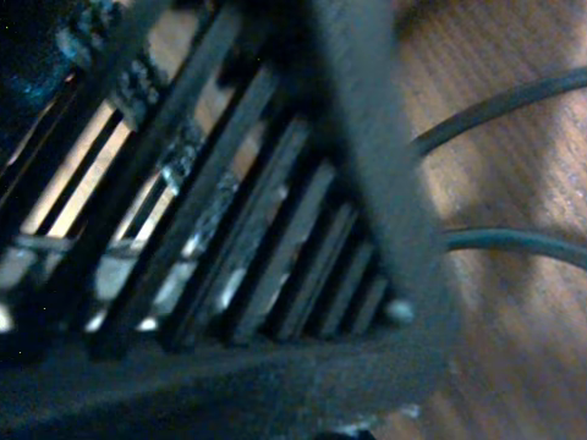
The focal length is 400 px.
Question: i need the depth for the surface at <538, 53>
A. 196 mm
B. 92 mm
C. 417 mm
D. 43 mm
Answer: B

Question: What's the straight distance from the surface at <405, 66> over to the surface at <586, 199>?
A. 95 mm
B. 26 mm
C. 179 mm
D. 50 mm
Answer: D

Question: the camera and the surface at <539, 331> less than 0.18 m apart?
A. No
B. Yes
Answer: B

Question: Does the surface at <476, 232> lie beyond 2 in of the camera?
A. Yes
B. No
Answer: A

